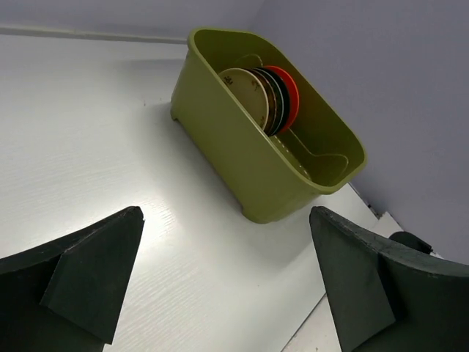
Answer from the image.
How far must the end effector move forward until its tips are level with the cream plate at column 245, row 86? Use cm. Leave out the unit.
39.2

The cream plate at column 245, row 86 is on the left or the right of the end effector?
right

